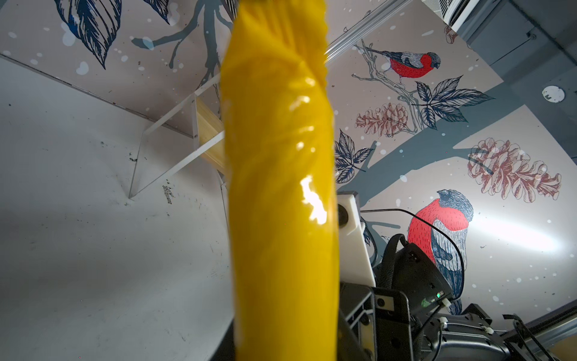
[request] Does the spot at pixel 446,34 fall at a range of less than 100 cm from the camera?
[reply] Yep
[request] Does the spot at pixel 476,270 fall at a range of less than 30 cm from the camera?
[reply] Nope
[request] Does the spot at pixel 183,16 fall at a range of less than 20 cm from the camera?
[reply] Nope
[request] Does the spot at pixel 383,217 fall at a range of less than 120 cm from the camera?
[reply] Yep
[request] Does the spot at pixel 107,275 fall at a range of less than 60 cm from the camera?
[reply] Yep
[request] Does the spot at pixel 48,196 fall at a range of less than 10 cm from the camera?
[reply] Nope
